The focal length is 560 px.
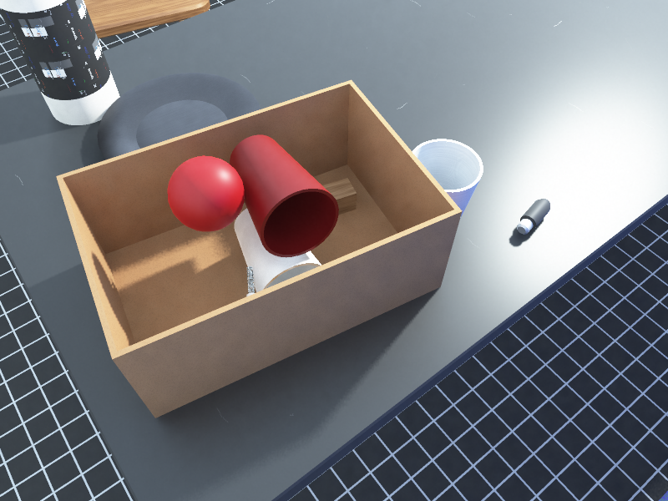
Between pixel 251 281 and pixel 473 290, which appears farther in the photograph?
pixel 473 290

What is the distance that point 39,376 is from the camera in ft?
4.197

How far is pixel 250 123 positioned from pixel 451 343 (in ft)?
0.955

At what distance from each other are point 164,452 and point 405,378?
0.722 ft

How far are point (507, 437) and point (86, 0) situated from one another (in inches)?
54.86

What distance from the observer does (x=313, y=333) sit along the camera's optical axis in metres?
0.521

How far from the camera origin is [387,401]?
19.96 inches

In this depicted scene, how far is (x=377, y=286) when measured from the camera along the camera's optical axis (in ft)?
1.679

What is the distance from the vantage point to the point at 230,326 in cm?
44.3

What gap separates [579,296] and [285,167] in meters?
1.134

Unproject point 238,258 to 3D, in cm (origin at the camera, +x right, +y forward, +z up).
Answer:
(-10.1, 59.6, -0.8)

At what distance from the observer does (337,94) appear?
1.923 feet

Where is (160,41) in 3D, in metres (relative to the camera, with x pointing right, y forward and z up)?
(-0.255, 0.830, 0.307)

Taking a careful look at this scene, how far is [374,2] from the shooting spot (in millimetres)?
890

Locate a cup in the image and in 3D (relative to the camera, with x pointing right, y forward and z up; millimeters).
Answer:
(276, 184), at (-48, 478, 55)

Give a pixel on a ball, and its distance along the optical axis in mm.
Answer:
(205, 194), 468 mm

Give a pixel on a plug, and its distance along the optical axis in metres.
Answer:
(533, 215), 0.610 metres

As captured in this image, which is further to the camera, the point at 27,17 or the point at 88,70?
the point at 88,70

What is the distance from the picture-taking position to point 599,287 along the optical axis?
4.654ft

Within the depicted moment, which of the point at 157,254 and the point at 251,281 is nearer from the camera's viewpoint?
the point at 251,281
